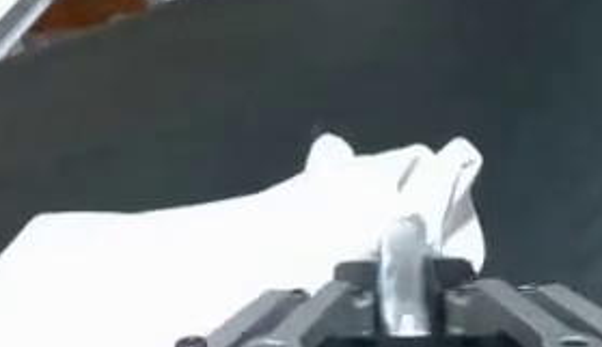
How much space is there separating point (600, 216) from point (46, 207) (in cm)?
35.0

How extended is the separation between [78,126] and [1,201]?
0.243 ft

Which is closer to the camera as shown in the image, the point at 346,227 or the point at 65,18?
the point at 346,227

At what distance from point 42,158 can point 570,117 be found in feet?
1.248

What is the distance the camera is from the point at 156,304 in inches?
13.21

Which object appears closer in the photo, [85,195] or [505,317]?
[505,317]

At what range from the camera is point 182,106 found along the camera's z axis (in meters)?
0.486

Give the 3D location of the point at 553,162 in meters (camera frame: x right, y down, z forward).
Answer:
(0.109, -0.005, 0.298)

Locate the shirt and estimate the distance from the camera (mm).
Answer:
[147, 328], 326 mm

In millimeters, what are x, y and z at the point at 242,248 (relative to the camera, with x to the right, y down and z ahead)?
(-26, 34, 335)

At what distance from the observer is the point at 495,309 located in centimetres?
18.7

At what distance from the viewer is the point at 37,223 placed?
0.431 metres

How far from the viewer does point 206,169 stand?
421 mm

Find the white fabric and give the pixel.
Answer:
(346, 212)

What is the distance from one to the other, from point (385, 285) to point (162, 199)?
0.747 ft

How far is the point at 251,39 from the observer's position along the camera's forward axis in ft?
1.671

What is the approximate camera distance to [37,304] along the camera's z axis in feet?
1.227

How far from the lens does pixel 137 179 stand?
0.450m

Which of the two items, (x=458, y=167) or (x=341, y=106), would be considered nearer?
(x=458, y=167)
